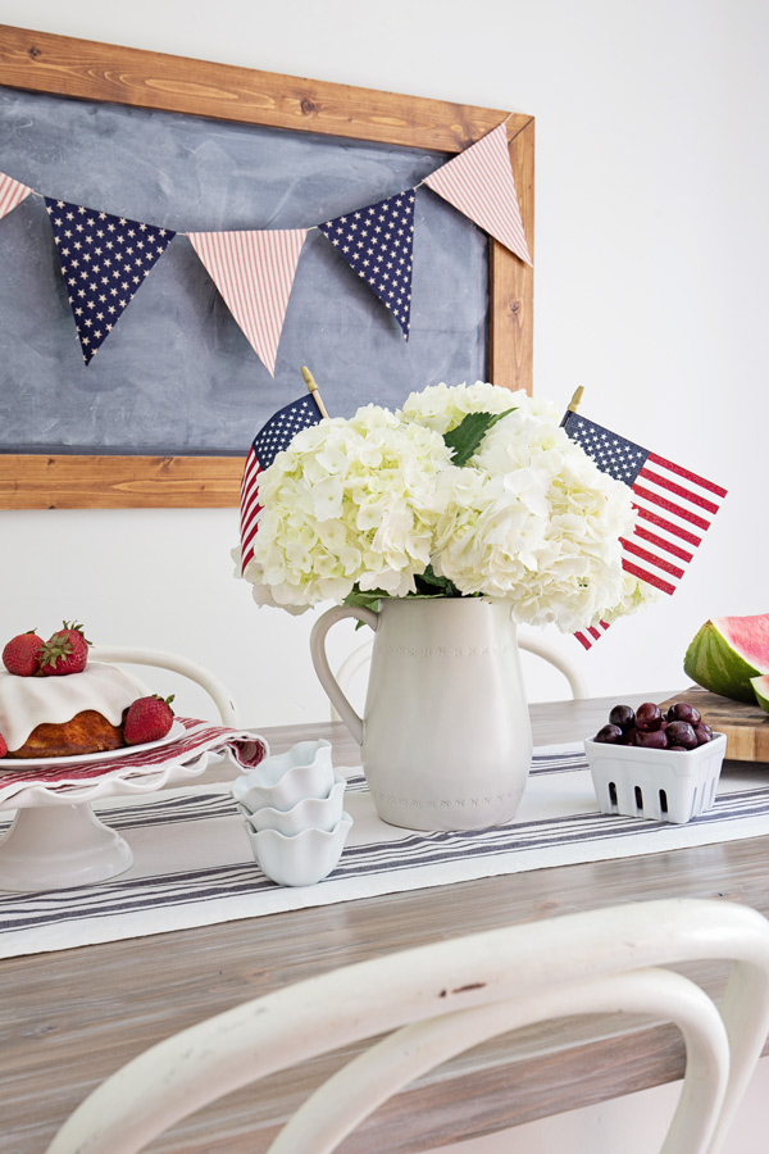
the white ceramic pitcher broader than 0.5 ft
yes
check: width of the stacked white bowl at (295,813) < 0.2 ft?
no
